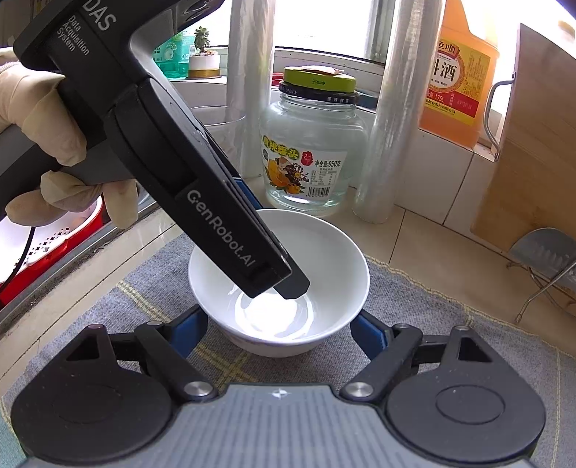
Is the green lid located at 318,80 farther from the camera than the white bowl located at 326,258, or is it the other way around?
green lid
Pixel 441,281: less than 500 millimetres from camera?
Yes
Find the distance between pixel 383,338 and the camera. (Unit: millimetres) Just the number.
98
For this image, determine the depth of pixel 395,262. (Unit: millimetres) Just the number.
255
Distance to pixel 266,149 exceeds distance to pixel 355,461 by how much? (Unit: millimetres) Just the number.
234
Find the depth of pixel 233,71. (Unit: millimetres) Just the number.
272
